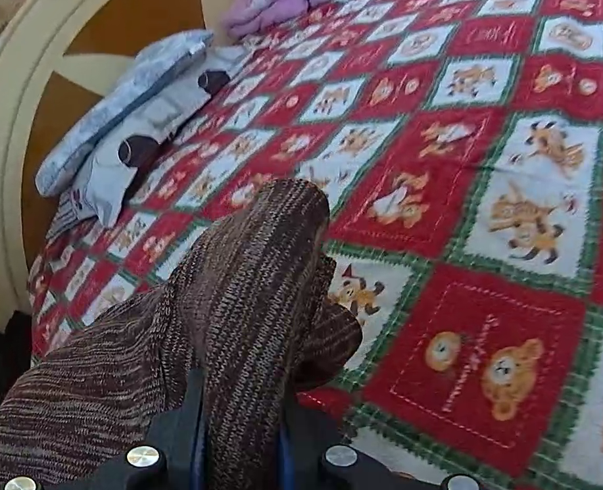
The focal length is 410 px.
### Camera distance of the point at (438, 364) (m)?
0.184m.

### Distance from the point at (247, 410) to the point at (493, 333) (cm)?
14.3cm.

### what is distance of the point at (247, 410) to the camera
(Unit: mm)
84mm.

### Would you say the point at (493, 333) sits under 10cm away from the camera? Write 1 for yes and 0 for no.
0

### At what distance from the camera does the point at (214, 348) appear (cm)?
9.3cm.

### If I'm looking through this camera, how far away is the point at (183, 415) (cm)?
8.7cm.

